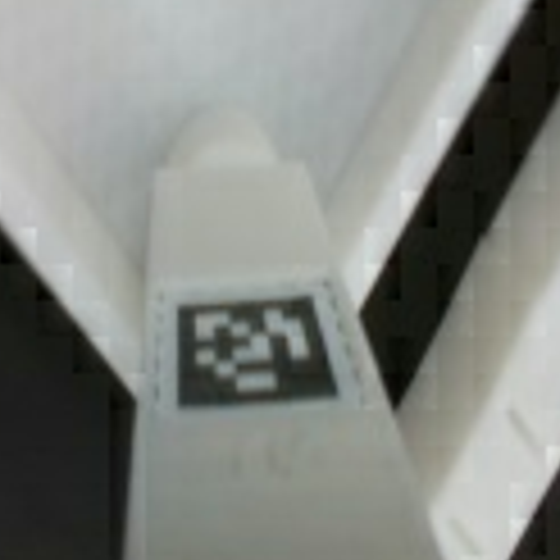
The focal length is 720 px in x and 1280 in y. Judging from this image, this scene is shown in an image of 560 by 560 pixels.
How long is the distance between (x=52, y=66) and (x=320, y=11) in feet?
0.215

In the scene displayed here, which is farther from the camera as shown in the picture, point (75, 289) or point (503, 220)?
point (503, 220)

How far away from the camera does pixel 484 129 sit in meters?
0.190

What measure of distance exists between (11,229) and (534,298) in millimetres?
118

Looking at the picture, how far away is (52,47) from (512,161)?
0.386ft

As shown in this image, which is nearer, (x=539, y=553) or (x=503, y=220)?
(x=503, y=220)

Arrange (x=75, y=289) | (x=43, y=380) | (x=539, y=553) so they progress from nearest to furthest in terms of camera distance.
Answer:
(x=75, y=289), (x=43, y=380), (x=539, y=553)

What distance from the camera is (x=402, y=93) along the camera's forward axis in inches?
6.85

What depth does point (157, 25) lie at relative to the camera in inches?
6.76

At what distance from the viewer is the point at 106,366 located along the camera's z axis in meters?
0.186

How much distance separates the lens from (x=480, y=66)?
158 millimetres

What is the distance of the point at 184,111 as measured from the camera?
17.6cm

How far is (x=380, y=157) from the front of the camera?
0.171 m

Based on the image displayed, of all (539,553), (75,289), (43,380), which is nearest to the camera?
(75,289)

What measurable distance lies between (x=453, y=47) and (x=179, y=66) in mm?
63

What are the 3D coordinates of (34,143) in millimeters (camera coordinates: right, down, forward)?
(-59, -18, 169)

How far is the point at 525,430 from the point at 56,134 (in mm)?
119

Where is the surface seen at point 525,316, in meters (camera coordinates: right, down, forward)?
(0.056, 0.005, 0.170)

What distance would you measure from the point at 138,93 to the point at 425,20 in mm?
71

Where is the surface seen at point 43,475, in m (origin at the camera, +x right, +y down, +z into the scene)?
(-0.063, 0.029, 0.188)

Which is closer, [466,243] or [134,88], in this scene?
[134,88]

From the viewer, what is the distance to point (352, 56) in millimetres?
180

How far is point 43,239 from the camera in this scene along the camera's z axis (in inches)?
6.04
